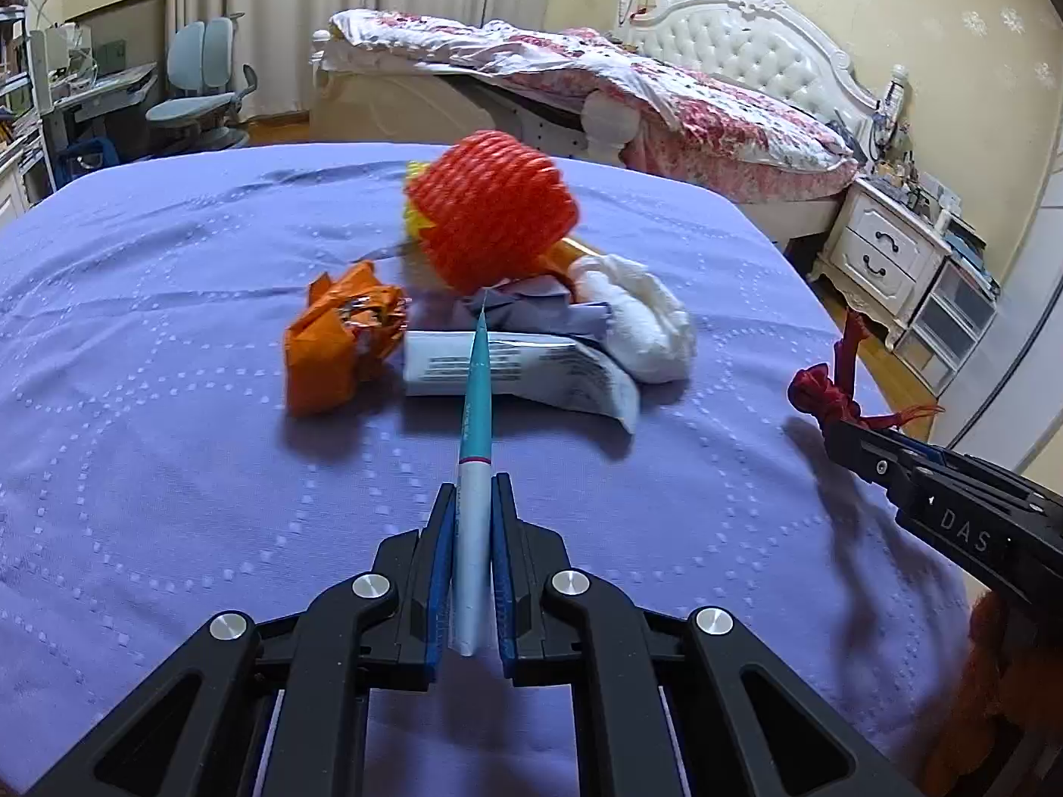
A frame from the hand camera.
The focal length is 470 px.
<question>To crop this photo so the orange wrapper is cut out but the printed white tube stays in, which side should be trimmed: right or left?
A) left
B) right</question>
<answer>A</answer>
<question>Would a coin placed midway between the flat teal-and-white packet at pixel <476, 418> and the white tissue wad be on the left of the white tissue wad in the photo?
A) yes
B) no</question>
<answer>A</answer>
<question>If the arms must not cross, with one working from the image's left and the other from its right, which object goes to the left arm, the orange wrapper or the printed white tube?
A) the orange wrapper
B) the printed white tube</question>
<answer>A</answer>
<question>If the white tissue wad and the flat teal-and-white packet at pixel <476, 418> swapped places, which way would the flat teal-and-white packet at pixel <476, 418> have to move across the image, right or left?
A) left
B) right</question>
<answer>B</answer>
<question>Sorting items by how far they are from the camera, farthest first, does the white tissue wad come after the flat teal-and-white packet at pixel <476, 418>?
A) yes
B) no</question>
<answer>B</answer>
